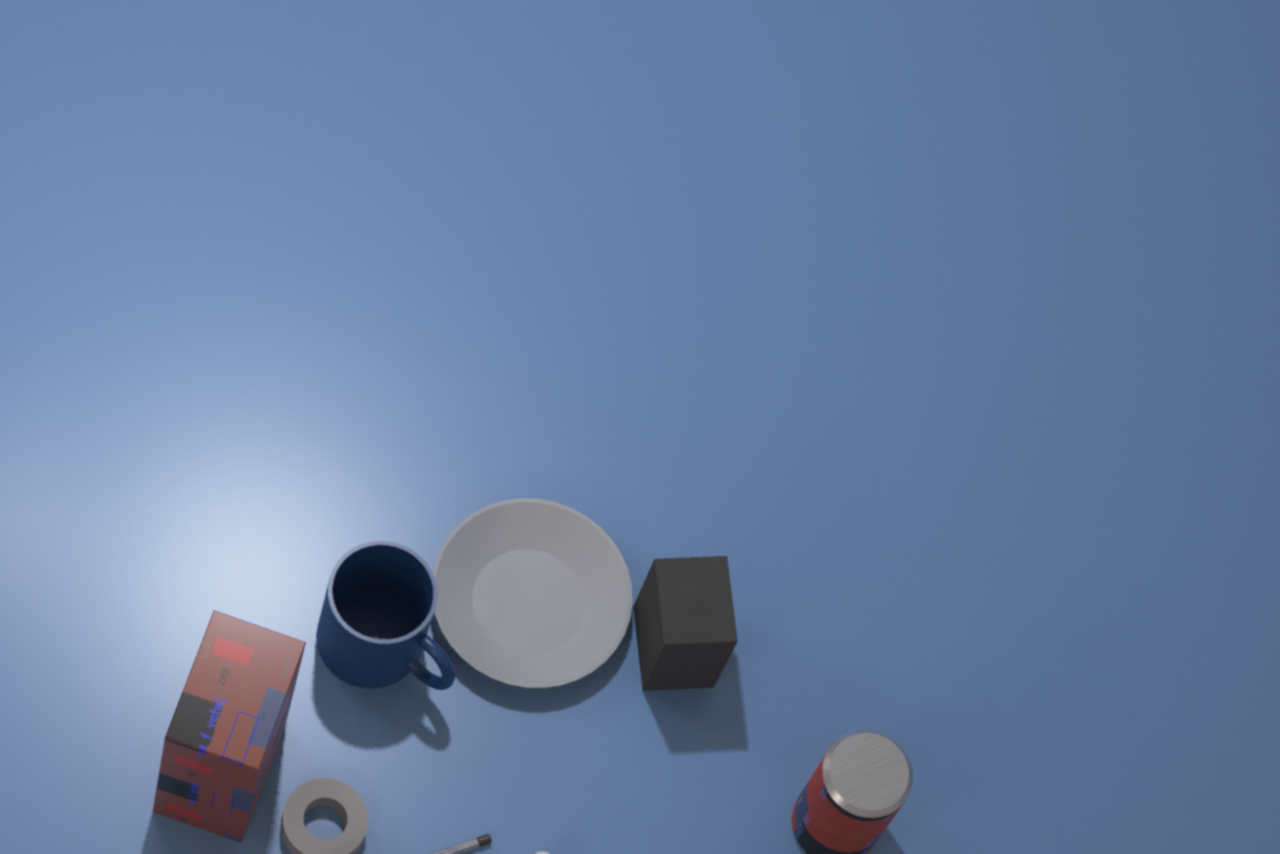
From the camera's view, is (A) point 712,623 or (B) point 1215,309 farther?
(B) point 1215,309

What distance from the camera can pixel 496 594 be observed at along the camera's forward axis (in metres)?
2.999

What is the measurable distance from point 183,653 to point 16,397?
0.237m

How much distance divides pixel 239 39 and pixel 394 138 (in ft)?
0.479

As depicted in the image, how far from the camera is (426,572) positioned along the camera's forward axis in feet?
9.523

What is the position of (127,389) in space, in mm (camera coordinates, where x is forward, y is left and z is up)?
(3021, 385, 28)

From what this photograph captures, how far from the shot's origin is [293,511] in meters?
3.003

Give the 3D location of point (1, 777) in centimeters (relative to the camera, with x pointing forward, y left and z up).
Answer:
(288.4, 45.8, -25.2)

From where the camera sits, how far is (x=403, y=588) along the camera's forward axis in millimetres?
2961

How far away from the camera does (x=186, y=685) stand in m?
2.760

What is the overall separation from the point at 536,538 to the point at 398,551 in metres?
0.146

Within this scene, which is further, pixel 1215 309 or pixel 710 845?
pixel 1215 309

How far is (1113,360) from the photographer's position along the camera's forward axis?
124.72 inches

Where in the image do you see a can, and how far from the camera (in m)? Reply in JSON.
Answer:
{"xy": [852, 794], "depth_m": 2.854}

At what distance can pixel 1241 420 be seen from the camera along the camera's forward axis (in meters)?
3.165

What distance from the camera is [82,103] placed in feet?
10.207

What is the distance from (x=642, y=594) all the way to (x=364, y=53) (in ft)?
1.673
